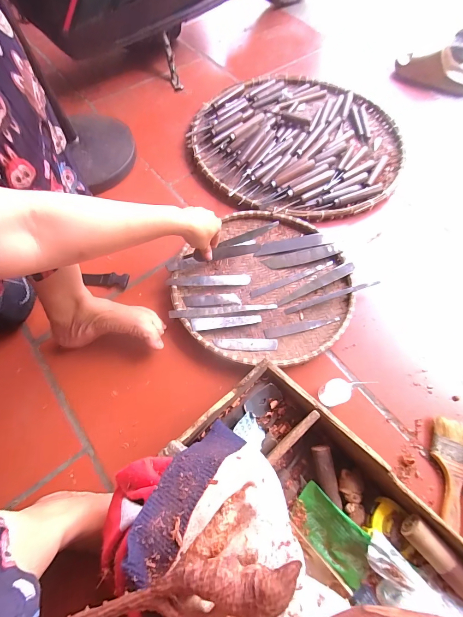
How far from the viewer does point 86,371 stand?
1.682ft

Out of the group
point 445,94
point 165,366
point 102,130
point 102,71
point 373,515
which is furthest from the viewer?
point 102,71

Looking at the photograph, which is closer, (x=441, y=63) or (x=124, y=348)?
(x=124, y=348)

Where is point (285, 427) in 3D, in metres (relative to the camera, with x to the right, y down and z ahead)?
(0.079, 0.174, 0.430)

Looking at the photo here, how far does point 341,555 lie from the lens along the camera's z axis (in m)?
0.358

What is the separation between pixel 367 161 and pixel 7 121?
704 mm

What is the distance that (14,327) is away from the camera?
523 millimetres

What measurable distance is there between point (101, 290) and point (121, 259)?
0.253 ft

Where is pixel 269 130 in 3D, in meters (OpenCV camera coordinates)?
(0.092, -0.437, 0.722)

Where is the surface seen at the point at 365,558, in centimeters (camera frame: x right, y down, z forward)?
(15.6, 29.1, 34.2)

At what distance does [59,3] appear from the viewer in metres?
0.624

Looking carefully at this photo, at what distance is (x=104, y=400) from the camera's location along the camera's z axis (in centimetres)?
49.3

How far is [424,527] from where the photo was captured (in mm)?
332

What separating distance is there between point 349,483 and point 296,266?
375mm

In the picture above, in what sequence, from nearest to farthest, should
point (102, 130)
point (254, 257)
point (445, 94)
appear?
point (254, 257) → point (102, 130) → point (445, 94)

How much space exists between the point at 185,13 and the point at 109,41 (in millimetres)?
245

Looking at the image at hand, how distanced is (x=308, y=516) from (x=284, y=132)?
798 mm

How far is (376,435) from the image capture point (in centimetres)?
46.9

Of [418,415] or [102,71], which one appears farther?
[102,71]

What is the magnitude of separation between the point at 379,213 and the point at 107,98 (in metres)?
0.803

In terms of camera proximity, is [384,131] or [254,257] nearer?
[254,257]

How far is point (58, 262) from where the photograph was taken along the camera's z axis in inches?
12.78

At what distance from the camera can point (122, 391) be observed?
1.631 feet
